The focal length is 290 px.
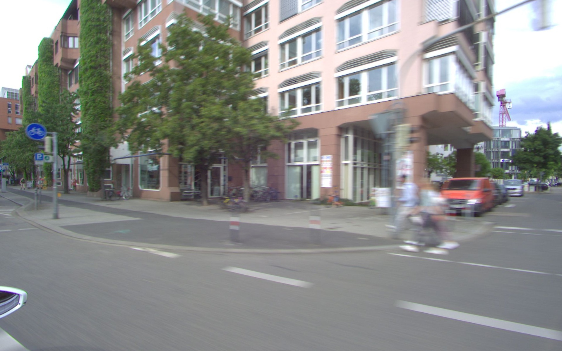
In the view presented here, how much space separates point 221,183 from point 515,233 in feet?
62.2

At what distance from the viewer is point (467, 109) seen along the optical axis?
651 inches

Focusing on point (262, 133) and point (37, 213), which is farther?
point (37, 213)

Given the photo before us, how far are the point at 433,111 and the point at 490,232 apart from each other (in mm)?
7227

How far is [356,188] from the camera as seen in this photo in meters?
19.3

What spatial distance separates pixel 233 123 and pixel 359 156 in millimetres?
9957

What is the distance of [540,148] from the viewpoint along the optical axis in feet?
136

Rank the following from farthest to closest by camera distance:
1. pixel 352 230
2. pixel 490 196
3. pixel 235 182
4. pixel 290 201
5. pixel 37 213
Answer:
pixel 235 182, pixel 290 201, pixel 490 196, pixel 37 213, pixel 352 230

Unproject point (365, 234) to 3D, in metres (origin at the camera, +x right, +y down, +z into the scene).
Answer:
(2.53, 1.53, 8.59)

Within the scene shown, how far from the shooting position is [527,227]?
10495 mm

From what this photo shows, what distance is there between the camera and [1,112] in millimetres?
75933

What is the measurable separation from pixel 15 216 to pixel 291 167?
15843 millimetres

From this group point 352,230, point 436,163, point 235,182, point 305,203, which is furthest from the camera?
point 436,163

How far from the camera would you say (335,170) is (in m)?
18.4

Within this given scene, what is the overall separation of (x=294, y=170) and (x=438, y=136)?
1116cm

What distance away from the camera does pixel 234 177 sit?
24030 mm

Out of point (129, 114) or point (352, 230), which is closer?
point (352, 230)

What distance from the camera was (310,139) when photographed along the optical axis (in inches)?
817

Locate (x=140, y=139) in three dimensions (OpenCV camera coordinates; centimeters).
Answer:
(-702, -200, 1436)

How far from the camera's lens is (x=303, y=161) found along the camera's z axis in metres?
21.9

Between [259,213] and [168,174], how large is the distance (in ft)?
28.3

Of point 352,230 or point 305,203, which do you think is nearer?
point 352,230

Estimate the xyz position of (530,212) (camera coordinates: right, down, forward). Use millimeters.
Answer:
(13529, 1668, 15592)
